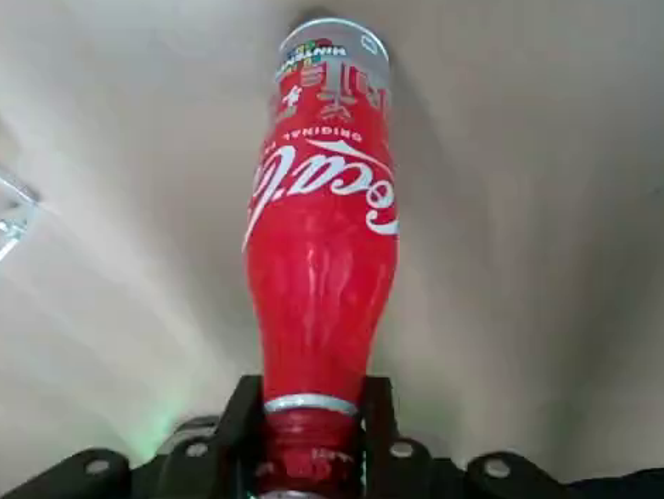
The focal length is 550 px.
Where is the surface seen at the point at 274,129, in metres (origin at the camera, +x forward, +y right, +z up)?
(0.197, -0.021, 0.044)

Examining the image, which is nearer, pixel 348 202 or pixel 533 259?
pixel 348 202

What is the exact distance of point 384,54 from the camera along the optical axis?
0.241m

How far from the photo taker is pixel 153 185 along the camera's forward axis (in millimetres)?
326

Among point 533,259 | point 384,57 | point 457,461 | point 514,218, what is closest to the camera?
point 384,57

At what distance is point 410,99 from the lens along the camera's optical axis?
0.274 metres

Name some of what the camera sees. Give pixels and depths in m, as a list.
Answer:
- red cola bottle (322,219): 0.159 m

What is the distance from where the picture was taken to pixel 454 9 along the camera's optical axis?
0.237 meters

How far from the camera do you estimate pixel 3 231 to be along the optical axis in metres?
0.353

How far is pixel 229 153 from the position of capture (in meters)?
0.304

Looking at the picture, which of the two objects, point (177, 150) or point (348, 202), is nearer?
point (348, 202)

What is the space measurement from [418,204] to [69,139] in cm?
20.1

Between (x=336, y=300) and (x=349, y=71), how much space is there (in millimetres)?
103

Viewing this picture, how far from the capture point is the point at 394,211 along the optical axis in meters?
0.179

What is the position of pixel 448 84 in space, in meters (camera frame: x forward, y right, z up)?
(0.266, 0.058, 0.082)

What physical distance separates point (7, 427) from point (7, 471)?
0.151m

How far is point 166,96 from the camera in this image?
10.96 inches

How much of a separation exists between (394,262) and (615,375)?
0.394m
